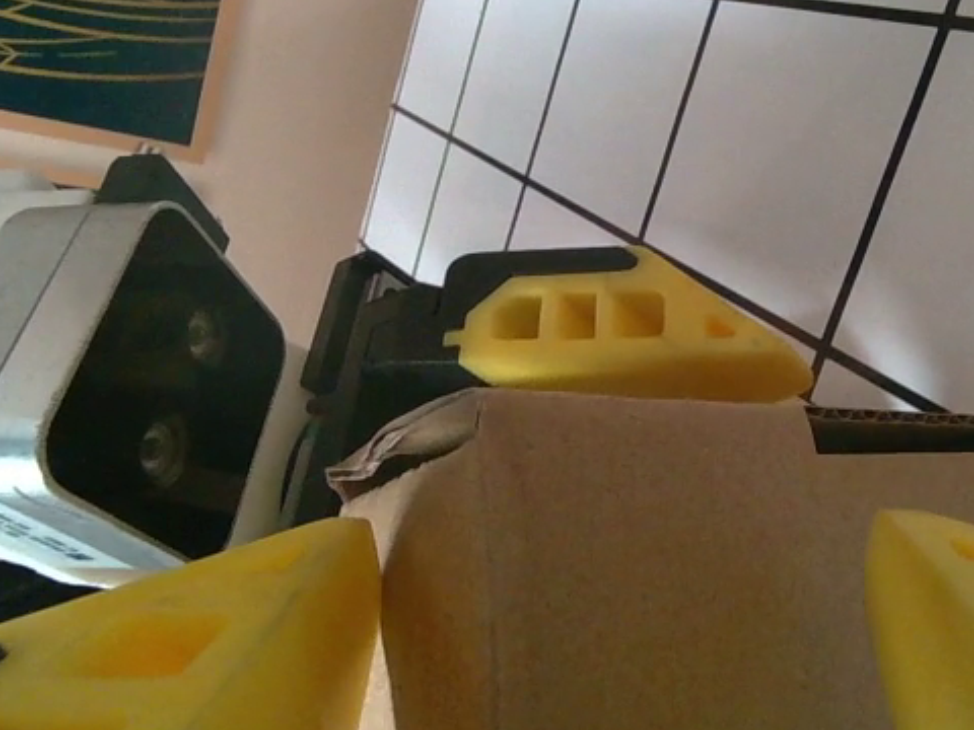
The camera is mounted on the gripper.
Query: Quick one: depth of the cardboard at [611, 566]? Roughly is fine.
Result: approximately 9 centimeters
